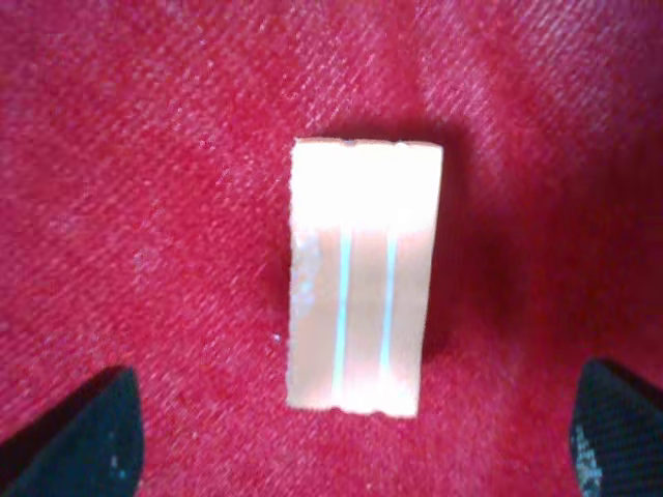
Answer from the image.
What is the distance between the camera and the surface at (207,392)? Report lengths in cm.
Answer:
It's 18.8 cm away.
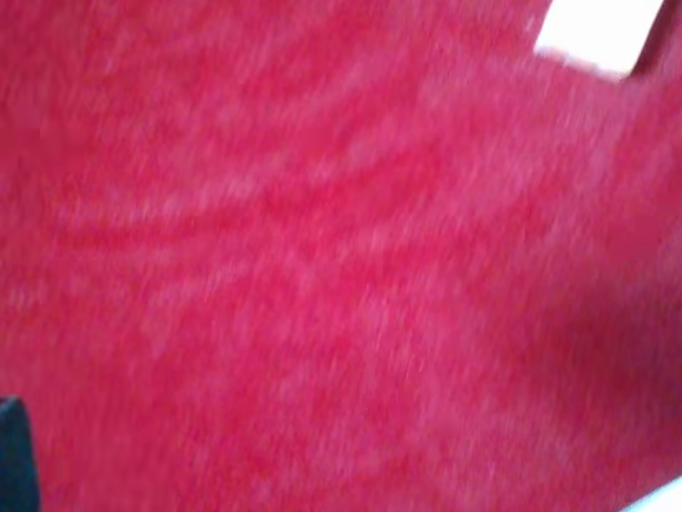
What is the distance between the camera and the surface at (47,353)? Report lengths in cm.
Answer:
It's 35.3 cm away.
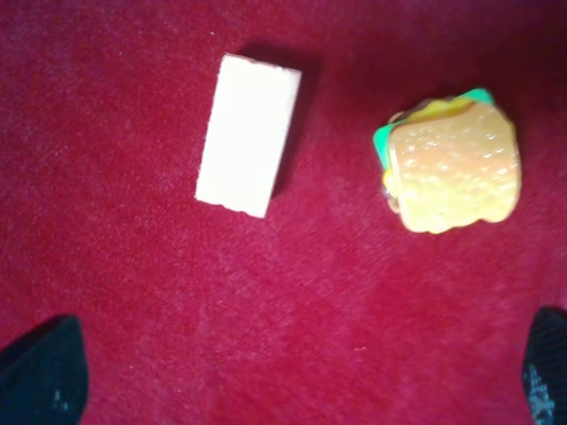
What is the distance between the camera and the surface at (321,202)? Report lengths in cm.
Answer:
It's 27.1 cm away.
